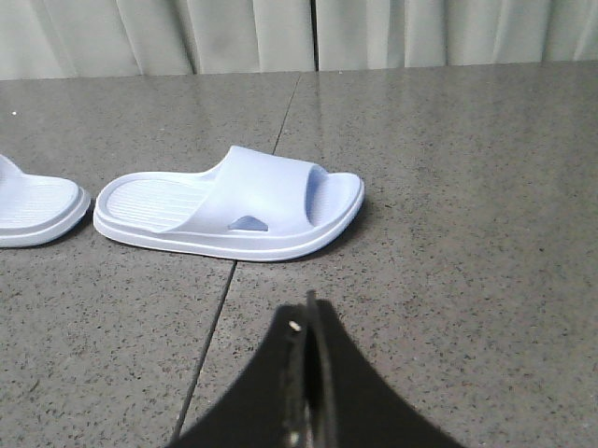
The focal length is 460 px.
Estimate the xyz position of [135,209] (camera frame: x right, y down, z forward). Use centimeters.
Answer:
(-13.9, -0.3, 39.9)

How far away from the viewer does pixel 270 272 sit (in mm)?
360

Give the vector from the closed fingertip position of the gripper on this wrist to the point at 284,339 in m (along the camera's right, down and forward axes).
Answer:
(-0.005, -0.006, -0.023)

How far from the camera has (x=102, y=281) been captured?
0.366 m

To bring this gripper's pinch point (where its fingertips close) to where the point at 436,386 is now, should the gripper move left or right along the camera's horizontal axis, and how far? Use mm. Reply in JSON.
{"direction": "right", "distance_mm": 79}

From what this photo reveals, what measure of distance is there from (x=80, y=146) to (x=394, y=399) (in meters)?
0.574

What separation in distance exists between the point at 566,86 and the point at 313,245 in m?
0.446

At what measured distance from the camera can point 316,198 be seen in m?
0.394

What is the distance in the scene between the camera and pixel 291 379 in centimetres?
8.0

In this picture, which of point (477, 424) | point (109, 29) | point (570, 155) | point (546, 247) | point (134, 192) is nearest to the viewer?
point (477, 424)

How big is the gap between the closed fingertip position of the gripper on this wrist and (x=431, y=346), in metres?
0.201

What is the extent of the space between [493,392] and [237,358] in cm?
15.4

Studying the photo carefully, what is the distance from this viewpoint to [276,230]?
1.181 ft

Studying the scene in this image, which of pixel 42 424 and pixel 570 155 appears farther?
pixel 570 155

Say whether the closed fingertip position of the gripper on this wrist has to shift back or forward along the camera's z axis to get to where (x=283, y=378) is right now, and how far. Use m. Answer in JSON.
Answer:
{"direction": "back", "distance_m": 0.037}

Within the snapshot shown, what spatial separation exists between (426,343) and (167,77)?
2.000 feet

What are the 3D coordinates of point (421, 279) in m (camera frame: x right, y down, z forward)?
(0.093, 0.049, 0.340)

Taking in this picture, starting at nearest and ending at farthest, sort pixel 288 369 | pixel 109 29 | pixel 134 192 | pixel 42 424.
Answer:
pixel 288 369 → pixel 42 424 → pixel 134 192 → pixel 109 29

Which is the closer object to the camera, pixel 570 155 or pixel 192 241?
pixel 192 241

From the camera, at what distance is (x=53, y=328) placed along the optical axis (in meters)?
0.331

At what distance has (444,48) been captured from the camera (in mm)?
673

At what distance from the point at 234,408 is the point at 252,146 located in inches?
18.65

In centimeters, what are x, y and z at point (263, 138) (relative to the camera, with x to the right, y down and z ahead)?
(-3.8, -8.9, 54.3)

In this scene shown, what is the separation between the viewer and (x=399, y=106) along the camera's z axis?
1.909 ft

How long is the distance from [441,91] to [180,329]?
46.7cm

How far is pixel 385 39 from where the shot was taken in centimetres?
67.4

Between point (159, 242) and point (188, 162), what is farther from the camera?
point (188, 162)
